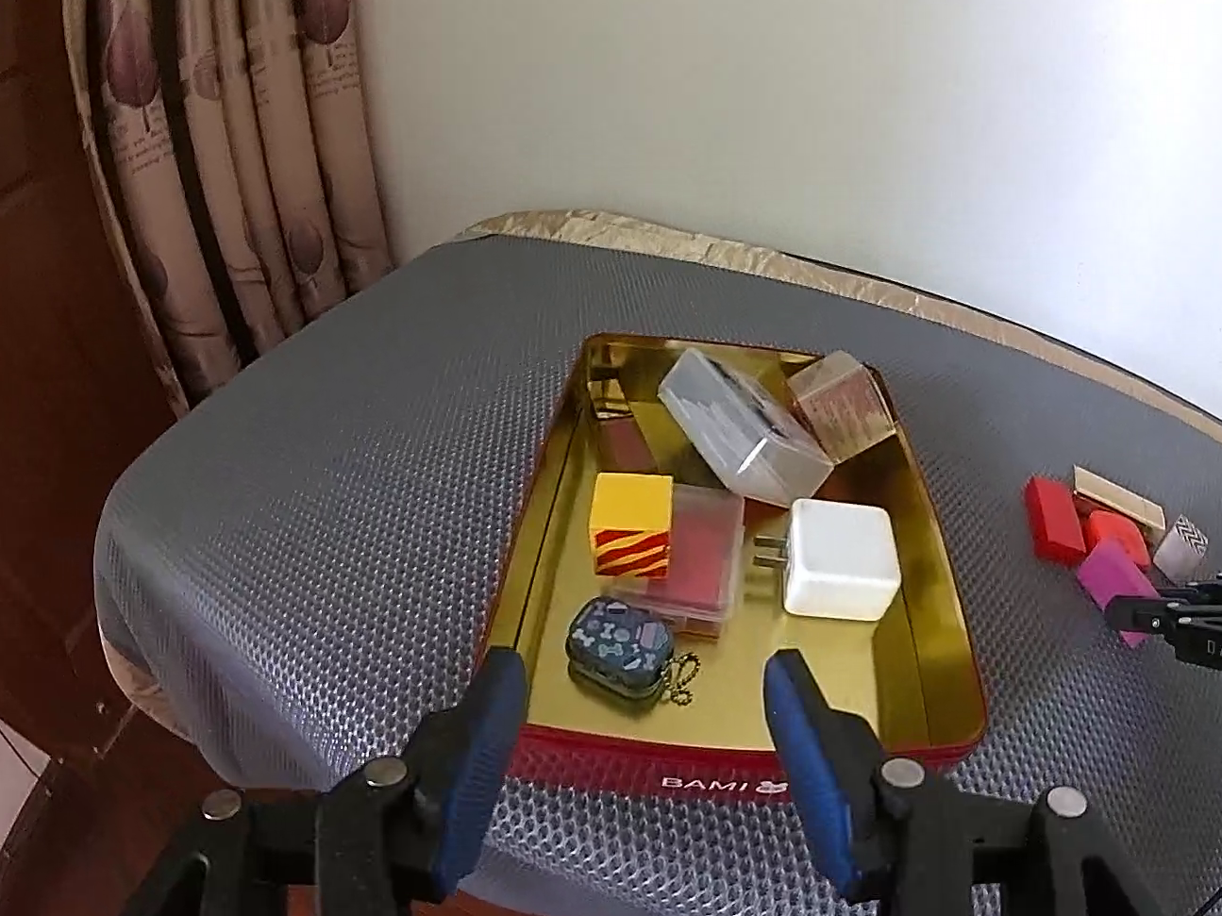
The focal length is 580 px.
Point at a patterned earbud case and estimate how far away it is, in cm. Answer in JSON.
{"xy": [621, 648], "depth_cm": 22.7}
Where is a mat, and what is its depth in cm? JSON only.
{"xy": [324, 495], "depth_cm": 31.5}
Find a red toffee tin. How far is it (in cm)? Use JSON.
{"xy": [946, 599], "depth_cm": 22.3}
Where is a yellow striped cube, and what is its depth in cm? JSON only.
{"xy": [632, 525], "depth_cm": 22.8}
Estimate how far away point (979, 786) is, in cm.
20.2
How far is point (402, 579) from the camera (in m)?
0.275
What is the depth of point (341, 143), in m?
0.661
